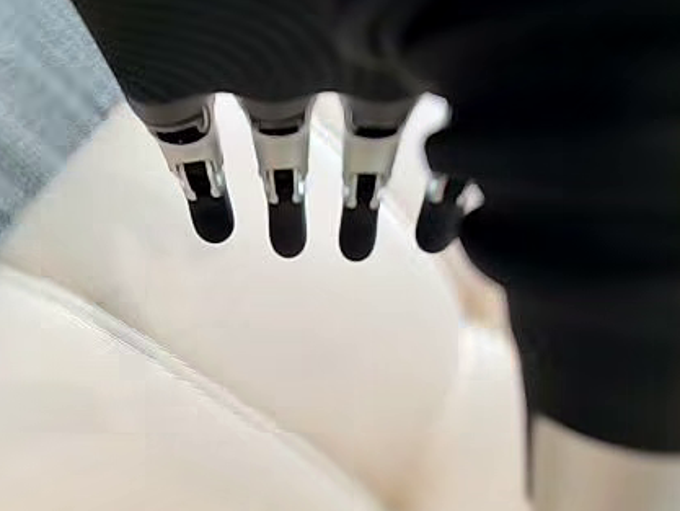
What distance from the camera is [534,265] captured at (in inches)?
2.37

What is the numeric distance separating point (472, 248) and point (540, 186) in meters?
0.017

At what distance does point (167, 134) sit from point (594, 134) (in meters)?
0.108

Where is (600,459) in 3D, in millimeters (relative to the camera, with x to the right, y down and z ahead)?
(34, 26, 61)

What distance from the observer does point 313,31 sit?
0.075 metres

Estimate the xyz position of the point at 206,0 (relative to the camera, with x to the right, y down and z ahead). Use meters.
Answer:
(-0.017, -0.033, 0.074)

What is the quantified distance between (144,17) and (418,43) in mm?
43

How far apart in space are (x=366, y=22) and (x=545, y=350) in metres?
0.045

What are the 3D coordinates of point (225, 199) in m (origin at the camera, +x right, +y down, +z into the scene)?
(-0.037, -0.017, 0.174)

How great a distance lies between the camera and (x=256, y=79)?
0.089 m

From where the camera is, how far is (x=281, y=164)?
172mm

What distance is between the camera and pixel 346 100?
12.0cm

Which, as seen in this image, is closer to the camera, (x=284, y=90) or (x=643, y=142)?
(x=643, y=142)

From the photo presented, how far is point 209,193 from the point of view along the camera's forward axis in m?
0.165

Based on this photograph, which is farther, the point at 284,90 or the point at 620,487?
the point at 284,90

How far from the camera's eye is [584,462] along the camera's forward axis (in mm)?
63

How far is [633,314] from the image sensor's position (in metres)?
0.052

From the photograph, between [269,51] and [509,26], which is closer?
[509,26]

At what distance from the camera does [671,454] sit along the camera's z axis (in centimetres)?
5.7

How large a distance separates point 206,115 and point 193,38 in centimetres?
4.6

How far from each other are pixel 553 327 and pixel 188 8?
64 millimetres
